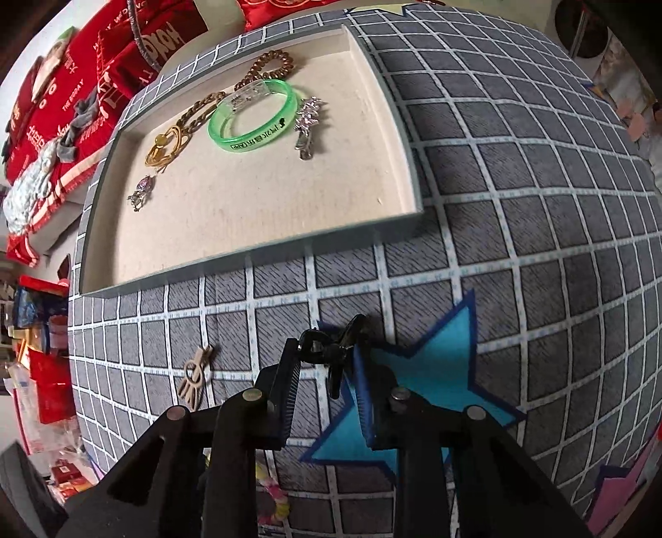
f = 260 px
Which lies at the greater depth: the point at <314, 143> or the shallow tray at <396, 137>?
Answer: point at <314, 143>
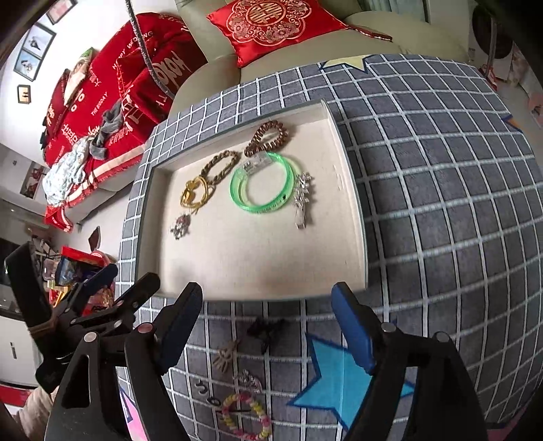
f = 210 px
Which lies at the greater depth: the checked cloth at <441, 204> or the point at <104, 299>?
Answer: point at <104, 299>
